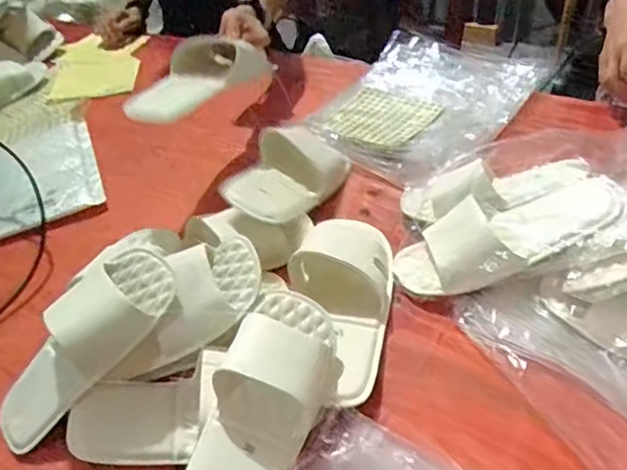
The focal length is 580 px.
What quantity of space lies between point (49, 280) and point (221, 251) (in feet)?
0.859

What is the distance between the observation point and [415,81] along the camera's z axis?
1.016 m

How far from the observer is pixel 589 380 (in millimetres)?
556

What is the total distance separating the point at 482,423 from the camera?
55.3 centimetres

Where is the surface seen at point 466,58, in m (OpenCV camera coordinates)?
(0.271, -0.312, 1.031)

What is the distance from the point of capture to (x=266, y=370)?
1.757 feet

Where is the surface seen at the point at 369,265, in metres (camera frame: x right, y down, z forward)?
(0.062, 0.034, 0.651)

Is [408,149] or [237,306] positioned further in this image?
[408,149]

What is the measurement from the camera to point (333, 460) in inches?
20.13

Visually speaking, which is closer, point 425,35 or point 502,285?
point 502,285

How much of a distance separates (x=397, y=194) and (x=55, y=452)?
516mm

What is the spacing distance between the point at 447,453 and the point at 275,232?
1.034 feet

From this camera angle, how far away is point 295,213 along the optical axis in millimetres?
741

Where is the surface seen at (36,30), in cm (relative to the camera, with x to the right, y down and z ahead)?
(-58.0, -42.9, 121.6)

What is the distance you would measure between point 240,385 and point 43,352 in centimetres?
20.8

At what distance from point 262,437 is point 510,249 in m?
0.332

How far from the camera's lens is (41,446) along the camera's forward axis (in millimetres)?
555

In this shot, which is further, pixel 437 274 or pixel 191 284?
pixel 437 274

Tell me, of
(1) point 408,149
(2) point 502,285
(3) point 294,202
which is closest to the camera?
(2) point 502,285

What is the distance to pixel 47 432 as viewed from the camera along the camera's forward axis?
0.555 m

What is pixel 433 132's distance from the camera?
874 millimetres

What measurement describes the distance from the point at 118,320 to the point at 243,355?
0.414ft

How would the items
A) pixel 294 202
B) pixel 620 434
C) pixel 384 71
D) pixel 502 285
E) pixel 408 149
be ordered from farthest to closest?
pixel 384 71
pixel 408 149
pixel 294 202
pixel 502 285
pixel 620 434
